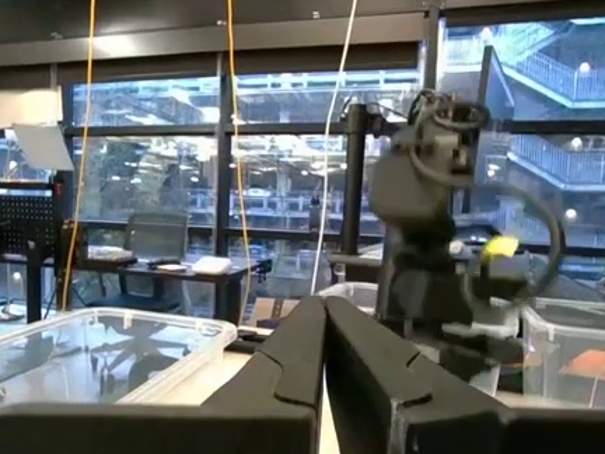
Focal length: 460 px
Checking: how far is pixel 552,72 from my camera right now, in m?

3.10m

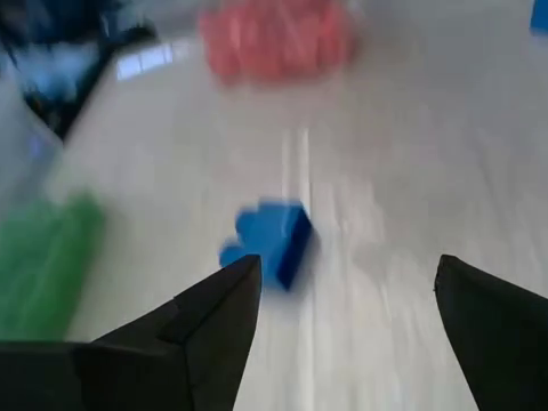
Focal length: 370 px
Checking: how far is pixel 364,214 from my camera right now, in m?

0.29m

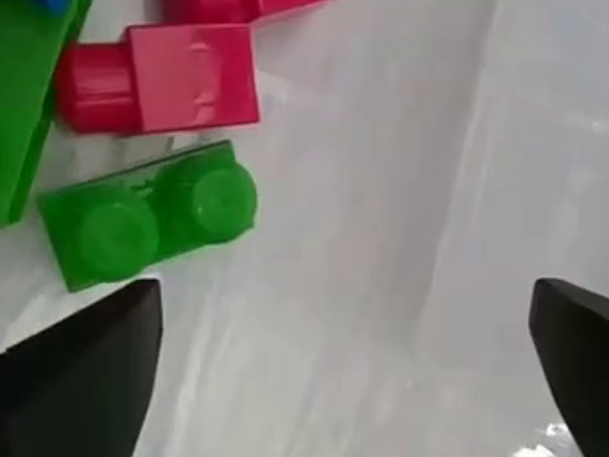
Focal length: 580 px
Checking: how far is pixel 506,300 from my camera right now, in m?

0.27m

